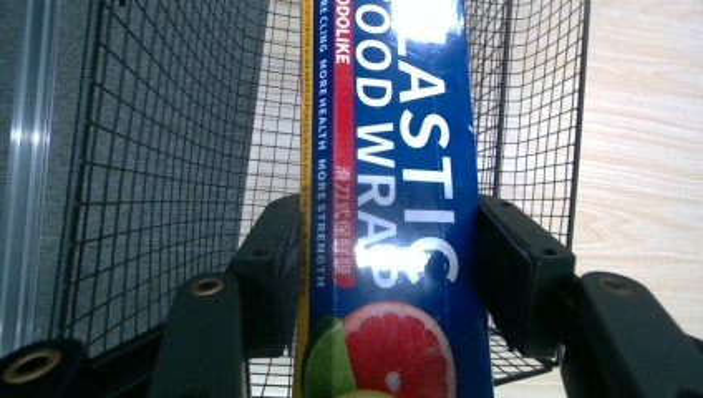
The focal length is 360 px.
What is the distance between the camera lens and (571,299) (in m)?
0.07

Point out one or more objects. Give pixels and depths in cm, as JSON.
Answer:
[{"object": "label", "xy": [407, 166], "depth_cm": 9.0}]

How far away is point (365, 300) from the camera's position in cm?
8.1

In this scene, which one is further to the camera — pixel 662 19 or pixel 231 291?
pixel 662 19

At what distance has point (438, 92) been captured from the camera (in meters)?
0.10

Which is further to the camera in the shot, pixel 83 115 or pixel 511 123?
pixel 511 123

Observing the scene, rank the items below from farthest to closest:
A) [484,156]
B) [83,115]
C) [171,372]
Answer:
[484,156] > [83,115] > [171,372]

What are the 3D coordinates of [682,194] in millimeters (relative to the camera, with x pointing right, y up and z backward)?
(354, 5, -383)

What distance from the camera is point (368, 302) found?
0.08 meters

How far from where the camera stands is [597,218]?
37.3cm

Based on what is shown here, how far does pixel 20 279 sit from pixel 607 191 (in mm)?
1240

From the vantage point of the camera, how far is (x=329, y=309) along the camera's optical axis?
0.08m

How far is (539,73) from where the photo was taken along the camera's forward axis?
369mm

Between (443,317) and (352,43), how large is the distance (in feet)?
0.24

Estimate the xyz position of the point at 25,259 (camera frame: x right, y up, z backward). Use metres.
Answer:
(-0.830, -0.153, -0.909)

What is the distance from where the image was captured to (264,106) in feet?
1.14

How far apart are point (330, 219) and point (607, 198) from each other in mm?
399

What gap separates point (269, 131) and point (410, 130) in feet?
0.91
